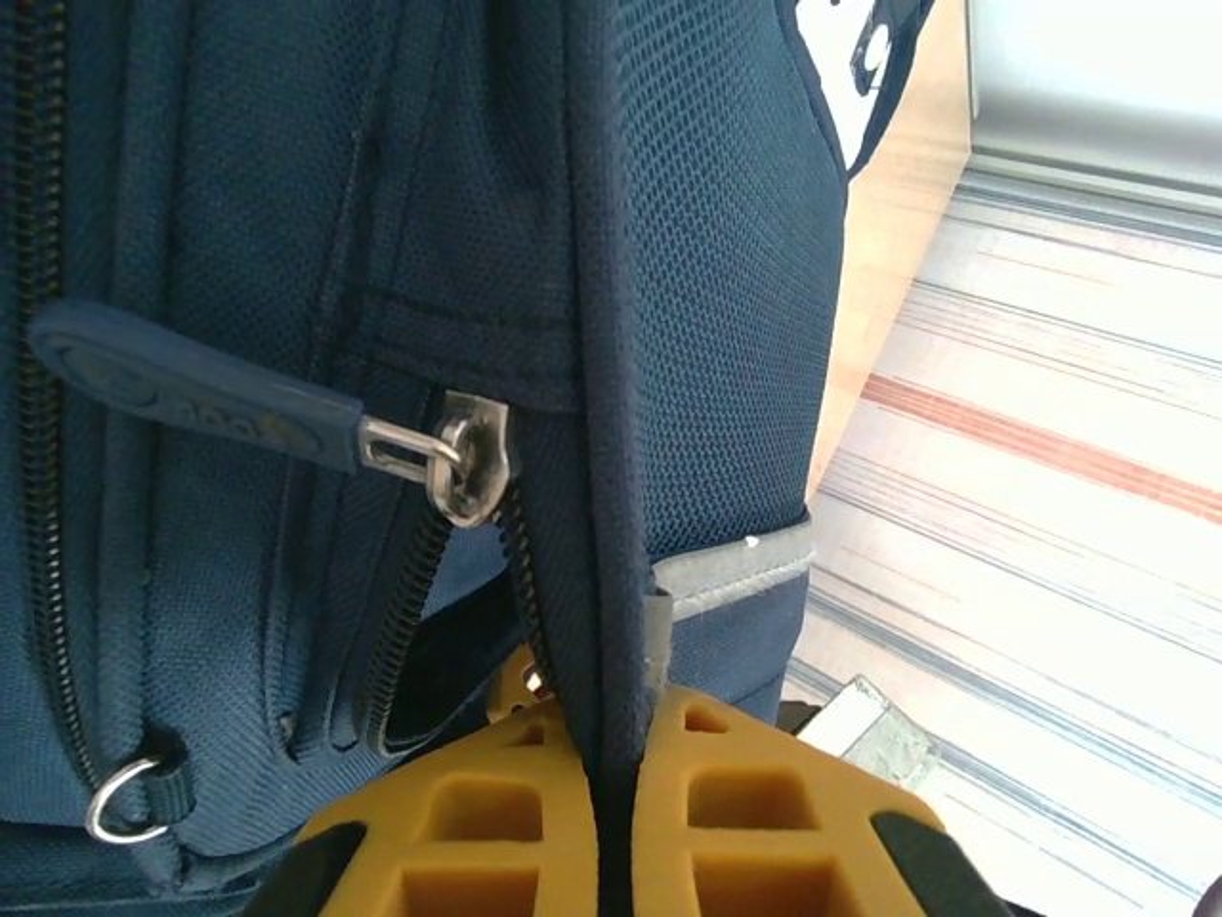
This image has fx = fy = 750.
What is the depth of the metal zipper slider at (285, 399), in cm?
8.0
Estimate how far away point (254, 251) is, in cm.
8.9
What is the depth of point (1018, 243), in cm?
73.3
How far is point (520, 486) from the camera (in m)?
0.077
